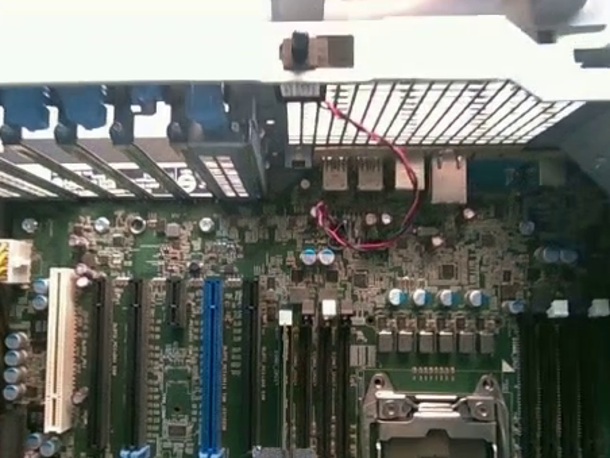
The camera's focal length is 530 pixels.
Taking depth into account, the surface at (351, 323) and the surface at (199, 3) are 21.0 cm apart.
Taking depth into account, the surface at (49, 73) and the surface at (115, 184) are 12.0 cm apart.
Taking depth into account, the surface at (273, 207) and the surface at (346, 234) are 4.2 cm apart.
